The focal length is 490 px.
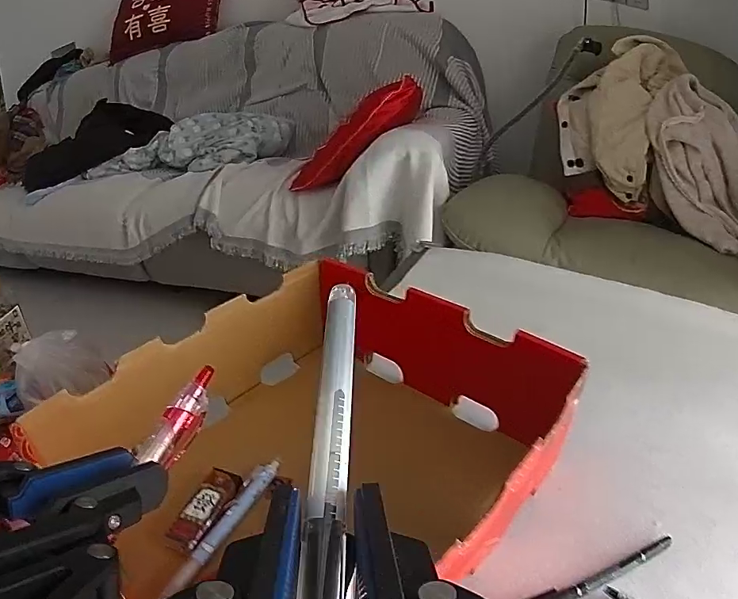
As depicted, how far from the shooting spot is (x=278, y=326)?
407 millimetres

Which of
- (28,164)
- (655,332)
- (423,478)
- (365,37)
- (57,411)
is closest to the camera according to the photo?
(57,411)

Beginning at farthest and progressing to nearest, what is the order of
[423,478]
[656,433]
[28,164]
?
[28,164]
[656,433]
[423,478]

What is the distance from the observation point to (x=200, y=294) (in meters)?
1.55

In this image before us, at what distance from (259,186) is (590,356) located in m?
1.02

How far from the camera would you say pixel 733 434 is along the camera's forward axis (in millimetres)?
338

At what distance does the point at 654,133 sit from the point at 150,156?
1620 mm

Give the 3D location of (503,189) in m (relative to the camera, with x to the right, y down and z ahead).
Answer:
(0.312, -0.259, 1.086)

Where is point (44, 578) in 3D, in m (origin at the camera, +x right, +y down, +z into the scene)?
(-0.074, 0.061, 0.079)

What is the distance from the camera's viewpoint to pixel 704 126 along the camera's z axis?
0.97 m

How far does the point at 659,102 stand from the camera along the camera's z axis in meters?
1.05

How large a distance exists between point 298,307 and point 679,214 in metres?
1.03

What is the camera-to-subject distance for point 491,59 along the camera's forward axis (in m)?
1.63

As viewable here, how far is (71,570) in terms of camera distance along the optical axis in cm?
8.3

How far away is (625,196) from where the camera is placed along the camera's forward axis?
3.644ft

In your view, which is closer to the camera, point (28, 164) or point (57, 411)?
point (57, 411)

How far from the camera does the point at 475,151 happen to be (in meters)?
1.43

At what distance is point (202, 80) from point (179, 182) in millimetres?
692

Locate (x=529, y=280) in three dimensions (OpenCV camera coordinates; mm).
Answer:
(197, -28, 580)

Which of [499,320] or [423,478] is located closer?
[423,478]

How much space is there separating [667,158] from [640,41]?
0.44 metres

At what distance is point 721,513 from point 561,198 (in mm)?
1054

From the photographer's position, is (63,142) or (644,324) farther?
(63,142)
